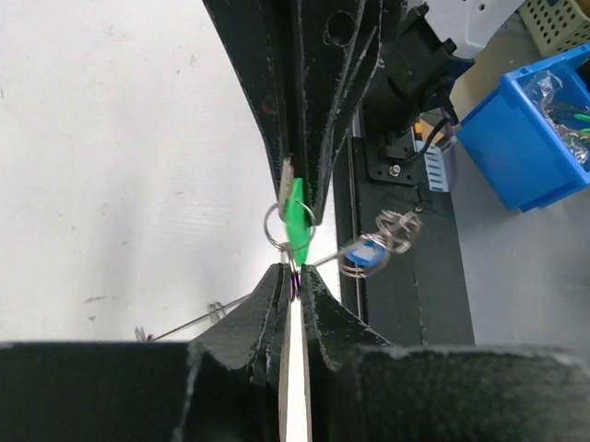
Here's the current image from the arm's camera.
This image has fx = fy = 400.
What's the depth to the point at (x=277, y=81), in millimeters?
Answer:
129 millimeters
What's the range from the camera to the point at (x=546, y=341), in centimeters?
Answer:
46.7 centimeters
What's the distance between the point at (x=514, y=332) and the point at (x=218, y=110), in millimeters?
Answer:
430 millimeters
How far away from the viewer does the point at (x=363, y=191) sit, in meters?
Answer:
0.471 meters
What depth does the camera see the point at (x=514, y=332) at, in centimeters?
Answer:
45.9 centimeters
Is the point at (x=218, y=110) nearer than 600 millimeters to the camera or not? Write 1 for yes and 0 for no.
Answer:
1
